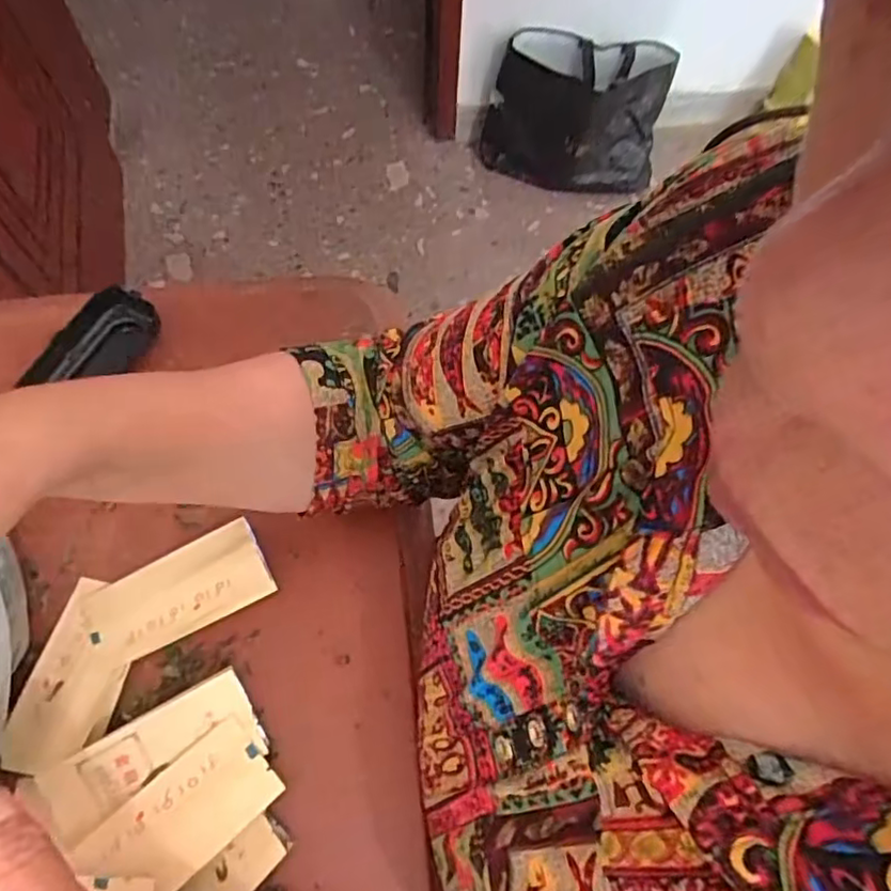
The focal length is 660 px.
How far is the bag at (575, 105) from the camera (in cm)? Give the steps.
Edge pixels: (485, 109), (652, 149)
Actual size ~ 35.6 cm
Size in the image = sqrt((652 - 485)**2 + (149 - 109)**2) = 172 px
Distance from the camera = focal length * actual size / size in the image = 660 * 35.6 / 172 = 136.6 cm
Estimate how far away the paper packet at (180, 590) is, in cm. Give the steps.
Edge pixels: (88, 640), (262, 552)
Actual size ~ 12.0 cm
Size in the image = sqrt((262 - 88)**2 + (640 - 552)**2) = 195 px
Distance from the camera = focal length * actual size / size in the image = 660 * 12.0 / 195 = 40.6 cm
